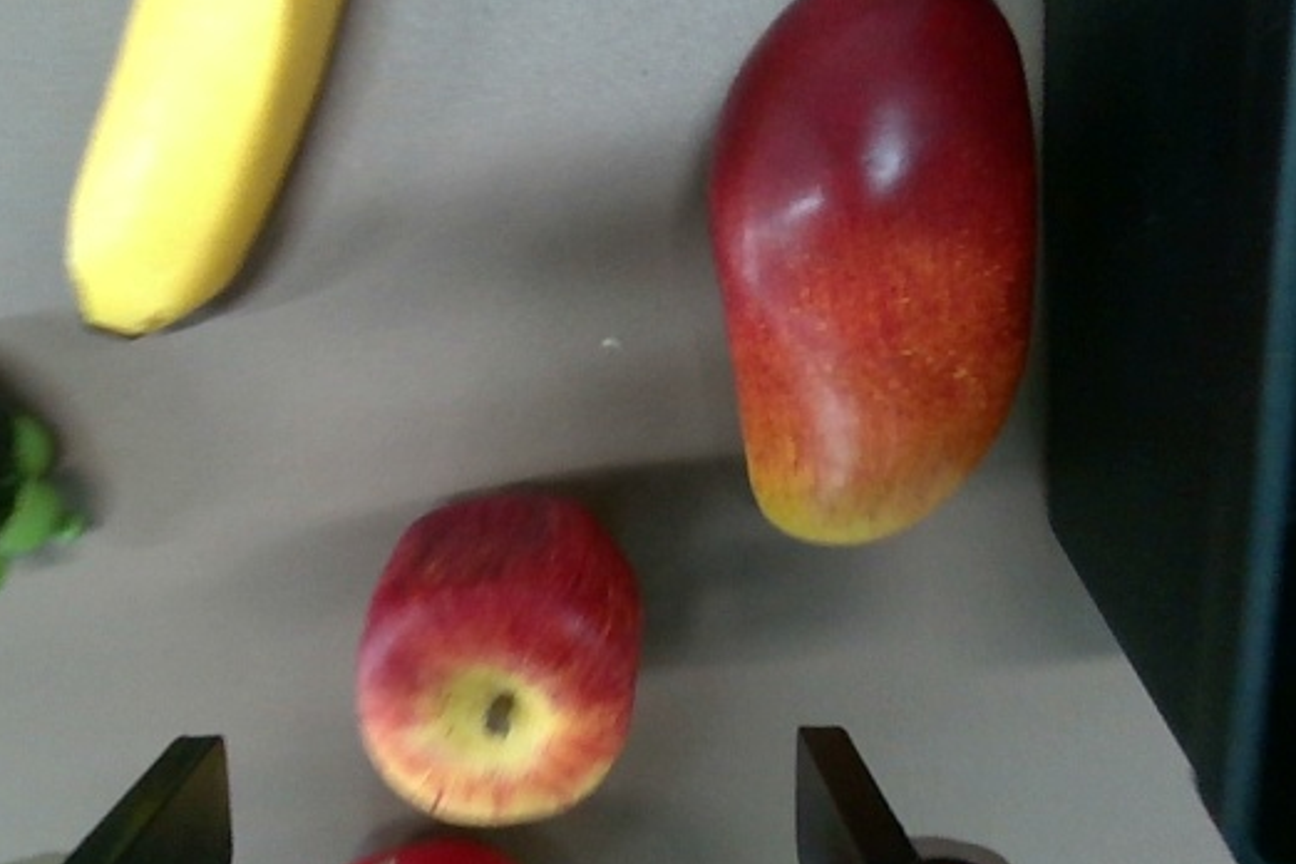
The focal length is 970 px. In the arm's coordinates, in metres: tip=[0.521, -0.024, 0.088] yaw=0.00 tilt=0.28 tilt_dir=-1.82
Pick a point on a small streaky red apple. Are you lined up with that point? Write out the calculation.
Small streaky red apple: at (502, 654)
Where the gripper would land: (542, 619)
Gap right in the picture ≈ -0.008 m
Gap up in the picture ≈ -0.006 m
Picture right, in the arm's axes = (cos(yaw), sin(yaw)) = (cos(0.00), sin(0.00)) = (1.000, 0.000)
Picture up, in the arm's axes = (-sin(yaw), cos(yaw)) = (0.000, 1.000)
Move = gap right * picture right + gap up * picture up = -0.008 * (1.000, 0.000) + (-0.006) * (0.000, 1.000) = (-0.008, -0.006) m
Target = tip + move = (0.521, -0.024) + (-0.008, -0.006) = (0.513, -0.030) m
Distance to move = sqrt((-0.008)^2 + (-0.006)^2) = 0.010 m
Lined up (within 0.02 m)? 0.010 < 0.02, so yes
